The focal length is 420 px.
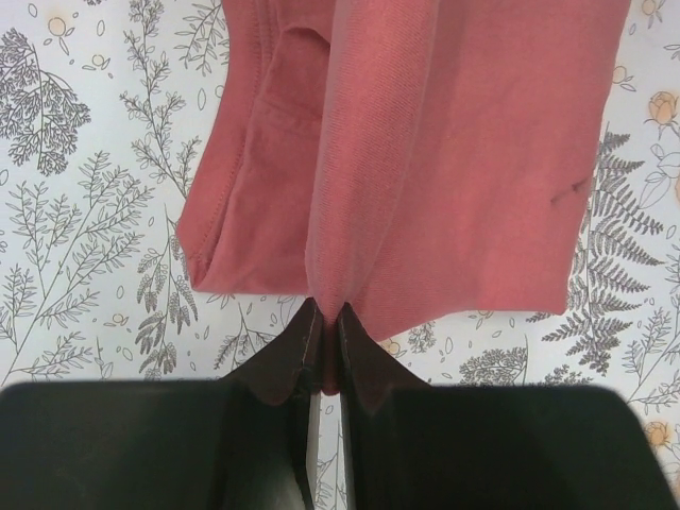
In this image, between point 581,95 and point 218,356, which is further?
point 218,356

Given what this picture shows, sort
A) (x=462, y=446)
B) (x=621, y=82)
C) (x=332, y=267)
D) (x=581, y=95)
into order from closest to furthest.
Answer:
1. (x=462, y=446)
2. (x=332, y=267)
3. (x=581, y=95)
4. (x=621, y=82)

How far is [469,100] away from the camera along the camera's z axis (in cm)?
21.0

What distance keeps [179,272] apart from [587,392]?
242 mm

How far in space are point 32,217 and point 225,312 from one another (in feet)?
0.404

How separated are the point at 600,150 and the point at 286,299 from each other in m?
0.212

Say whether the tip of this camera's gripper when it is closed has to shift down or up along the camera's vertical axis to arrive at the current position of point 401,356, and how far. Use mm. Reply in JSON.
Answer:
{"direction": "down", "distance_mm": 45}

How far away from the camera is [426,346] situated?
0.876 ft

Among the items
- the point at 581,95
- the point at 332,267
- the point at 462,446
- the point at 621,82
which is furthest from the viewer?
the point at 621,82

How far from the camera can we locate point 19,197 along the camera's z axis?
235 millimetres

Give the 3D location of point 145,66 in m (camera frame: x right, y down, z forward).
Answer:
(-0.102, -0.106, 0.227)

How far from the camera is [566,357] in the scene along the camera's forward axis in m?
0.275

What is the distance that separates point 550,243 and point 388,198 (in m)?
0.138

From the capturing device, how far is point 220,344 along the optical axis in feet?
0.847

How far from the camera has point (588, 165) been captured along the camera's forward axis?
0.232 meters

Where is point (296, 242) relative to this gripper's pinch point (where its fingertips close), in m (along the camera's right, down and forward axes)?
(-0.019, -0.027, 0.091)

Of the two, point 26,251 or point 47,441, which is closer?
point 47,441

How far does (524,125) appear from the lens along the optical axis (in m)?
0.220

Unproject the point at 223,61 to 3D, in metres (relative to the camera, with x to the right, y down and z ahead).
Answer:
(-0.060, -0.109, 0.229)

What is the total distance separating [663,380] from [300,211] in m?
0.273

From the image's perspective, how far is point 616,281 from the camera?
0.876 ft

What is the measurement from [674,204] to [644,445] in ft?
0.995

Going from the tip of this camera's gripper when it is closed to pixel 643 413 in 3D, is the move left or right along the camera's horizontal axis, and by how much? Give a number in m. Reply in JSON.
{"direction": "right", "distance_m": 0.026}

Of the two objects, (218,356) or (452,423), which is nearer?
(452,423)

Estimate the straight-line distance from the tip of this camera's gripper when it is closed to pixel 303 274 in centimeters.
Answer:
9.7

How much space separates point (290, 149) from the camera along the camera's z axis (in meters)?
0.236

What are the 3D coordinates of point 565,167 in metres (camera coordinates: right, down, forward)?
(0.130, -0.051, 0.229)
